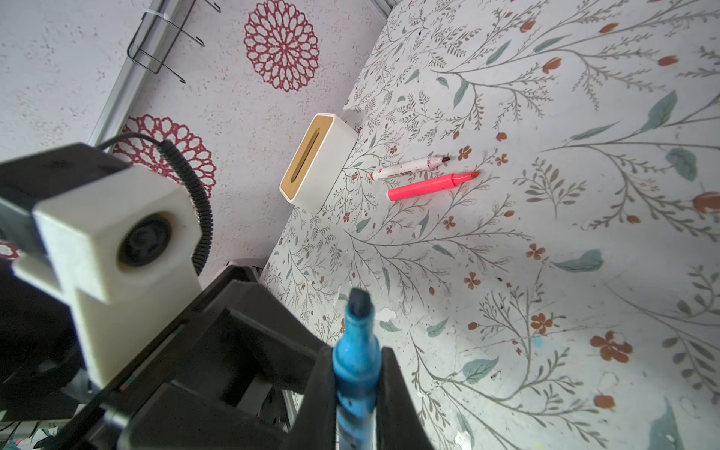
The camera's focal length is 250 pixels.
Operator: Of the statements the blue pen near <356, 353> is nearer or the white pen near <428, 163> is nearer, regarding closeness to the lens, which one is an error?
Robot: the white pen is nearer
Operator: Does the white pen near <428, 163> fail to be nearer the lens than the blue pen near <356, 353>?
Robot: yes
